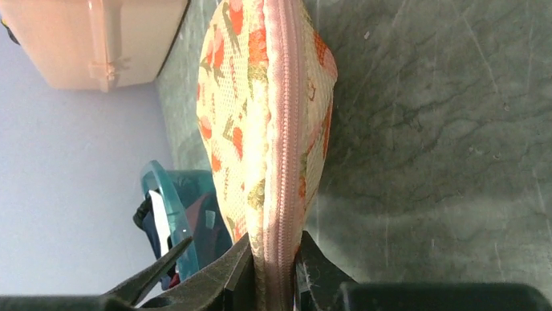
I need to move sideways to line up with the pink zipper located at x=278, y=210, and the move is 0.2 centimetres to the right.
